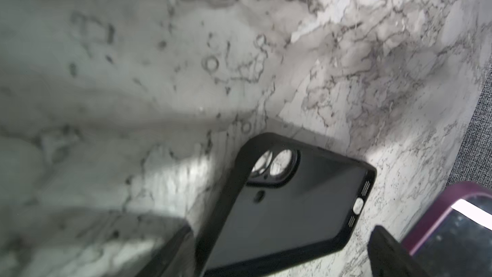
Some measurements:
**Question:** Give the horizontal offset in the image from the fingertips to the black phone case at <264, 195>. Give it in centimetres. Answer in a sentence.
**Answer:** The sideways correction needed to align the end effector with the black phone case at <264, 195> is 0.6 cm left.

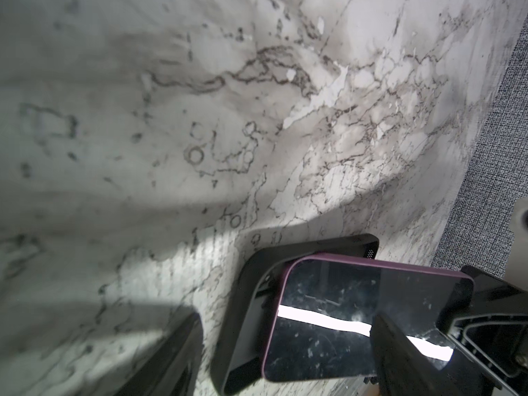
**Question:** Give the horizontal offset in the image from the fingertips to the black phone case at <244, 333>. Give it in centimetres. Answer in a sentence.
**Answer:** The sideways correction needed to align the end effector with the black phone case at <244, 333> is 1.9 cm left.

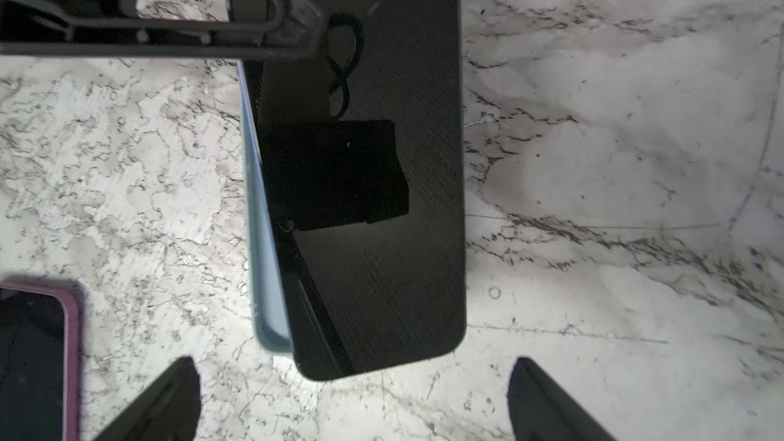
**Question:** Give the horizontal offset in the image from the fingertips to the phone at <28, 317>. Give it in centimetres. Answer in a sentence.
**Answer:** The sideways correction needed to align the end effector with the phone at <28, 317> is 19.6 cm left.

